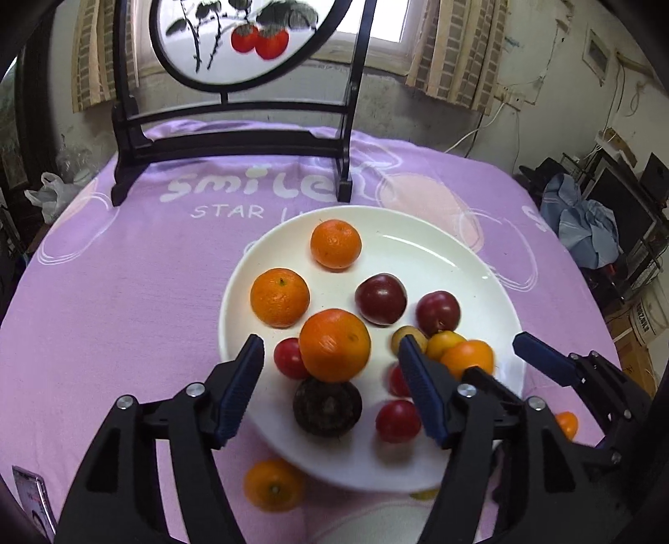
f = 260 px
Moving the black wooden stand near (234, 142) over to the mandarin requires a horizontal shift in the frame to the right.
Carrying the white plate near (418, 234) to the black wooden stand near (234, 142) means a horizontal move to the left in the frame.
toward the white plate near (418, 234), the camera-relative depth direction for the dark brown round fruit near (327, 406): farther
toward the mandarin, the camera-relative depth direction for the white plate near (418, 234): closer
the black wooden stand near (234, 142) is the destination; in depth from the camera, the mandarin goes farther
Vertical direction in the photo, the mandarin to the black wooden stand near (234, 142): up.
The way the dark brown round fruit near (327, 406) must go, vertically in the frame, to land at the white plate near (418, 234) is up.
